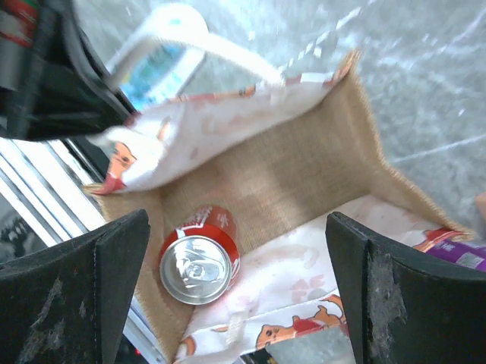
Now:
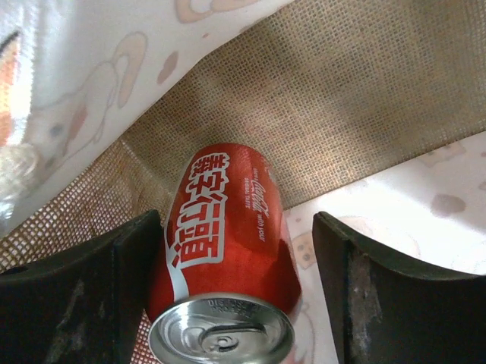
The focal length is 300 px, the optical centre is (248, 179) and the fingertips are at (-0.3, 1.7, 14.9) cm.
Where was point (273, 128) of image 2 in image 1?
[242, 199]
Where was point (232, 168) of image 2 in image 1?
[213, 210]
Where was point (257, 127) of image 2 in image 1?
[234, 198]
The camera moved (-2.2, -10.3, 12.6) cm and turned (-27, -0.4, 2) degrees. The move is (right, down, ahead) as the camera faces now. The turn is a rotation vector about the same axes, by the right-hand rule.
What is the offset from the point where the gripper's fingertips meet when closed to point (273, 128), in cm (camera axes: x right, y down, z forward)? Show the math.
Same point in image 1: (242, 199)
Lens distortion: small
With the camera's turn undone = (242, 199) rotated by (27, 0.4, -2) degrees = (242, 51)
Shift in y = 51 - 128 = -77 px
Pixels from centre = 51 - 179 = -128 px
Depth = (focal length · move down - pixels from centre · move ahead) / shift = (300 · (-10.3) - (-128) · 12.6) / (-77) = (-3090 - (-1612.8)) / (-77) = -1477.2 / (-77) = 19.2 cm
Right of the camera = (x - centre x) · depth / focal length = (273 - 248) · 19.2 / 300 = 1.6 cm
Down from the camera = (y - centre y) · depth / focal length = (128 - 179) · 19.2 / 300 = -3.3 cm
From the fingertips = (right, down, depth) - fingertips = (1.6, -3.3, 19.2) - (-0.3, 1.7, 14.9) = (1.9, -5.0, 4.3) cm
Is that point where the fingertips would close? no
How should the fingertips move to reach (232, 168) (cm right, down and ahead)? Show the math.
Same point in image 1: (213, 210)
Lens distortion: small
With the camera's turn undone = (213, 210) rotated by (27, 0.4, -2) degrees = (212, 65)
Shift in y = 65 - 168 = -103 px
Pixels from centre = 65 - 179 = -114 px
Depth = (focal length · move down - pixels from centre · move ahead) / shift = (300 · (-10.3) - (-114) · 12.6) / (-103) = (-3090 - (-1436.4)) / (-103) = -1653.6 / (-103) = 16.1 cm
Right of the camera = (x - centre x) · depth / focal length = (232 - 248) · 16.1 / 300 = -0.9 cm
Down from the camera = (y - centre y) · depth / focal length = (168 - 179) · 16.1 / 300 = -0.6 cm
From the fingertips = (right, down, depth) - fingertips = (-0.9, -0.6, 16.1) - (-0.3, 1.7, 14.9) = (-0.6, -2.3, 1.2) cm
Is that point where the fingertips would close? no
